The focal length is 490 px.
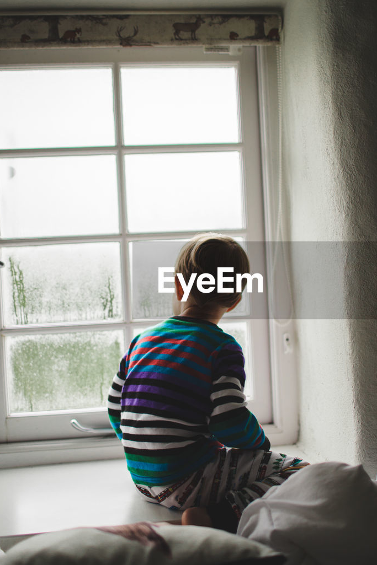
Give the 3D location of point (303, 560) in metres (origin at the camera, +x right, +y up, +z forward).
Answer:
(0.20, -0.49, 0.87)

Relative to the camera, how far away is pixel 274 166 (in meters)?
1.62

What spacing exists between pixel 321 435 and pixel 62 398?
832 millimetres

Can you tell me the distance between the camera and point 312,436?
4.98ft

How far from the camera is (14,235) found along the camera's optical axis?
5.28ft

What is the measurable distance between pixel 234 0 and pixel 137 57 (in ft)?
1.15

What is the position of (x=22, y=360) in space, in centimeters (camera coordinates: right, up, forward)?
(-54, -25, 162)

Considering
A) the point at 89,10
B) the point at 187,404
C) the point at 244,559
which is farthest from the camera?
the point at 89,10

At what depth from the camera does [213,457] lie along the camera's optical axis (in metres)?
1.19

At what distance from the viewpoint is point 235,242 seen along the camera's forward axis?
4.24ft

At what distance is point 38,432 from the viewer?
1606mm

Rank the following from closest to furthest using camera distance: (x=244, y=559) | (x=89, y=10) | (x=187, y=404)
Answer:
(x=244, y=559) < (x=187, y=404) < (x=89, y=10)

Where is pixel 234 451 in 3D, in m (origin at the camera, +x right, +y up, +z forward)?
(0.11, -0.41, 1.20)

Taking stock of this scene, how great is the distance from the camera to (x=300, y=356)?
5.22 ft

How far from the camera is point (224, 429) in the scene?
3.72 ft

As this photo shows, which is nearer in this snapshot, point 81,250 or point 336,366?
point 336,366

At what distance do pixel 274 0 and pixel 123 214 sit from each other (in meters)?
0.82

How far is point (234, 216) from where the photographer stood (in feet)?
5.47

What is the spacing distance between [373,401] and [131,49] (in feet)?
4.28

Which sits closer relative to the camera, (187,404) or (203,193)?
(187,404)

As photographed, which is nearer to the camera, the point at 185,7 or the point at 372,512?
the point at 372,512

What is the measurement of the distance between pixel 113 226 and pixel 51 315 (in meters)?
0.35

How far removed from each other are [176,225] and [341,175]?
1.92ft
